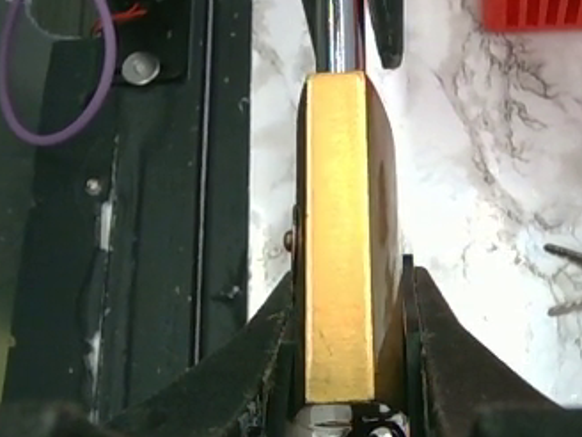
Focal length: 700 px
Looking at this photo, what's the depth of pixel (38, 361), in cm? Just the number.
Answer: 49.3
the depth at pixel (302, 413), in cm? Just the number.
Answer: 9.3
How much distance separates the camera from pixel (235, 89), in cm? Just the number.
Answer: 54.9
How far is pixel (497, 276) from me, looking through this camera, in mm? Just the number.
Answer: 453
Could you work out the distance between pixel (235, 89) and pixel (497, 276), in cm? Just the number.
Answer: 24.7
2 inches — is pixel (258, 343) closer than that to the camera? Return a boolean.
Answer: false
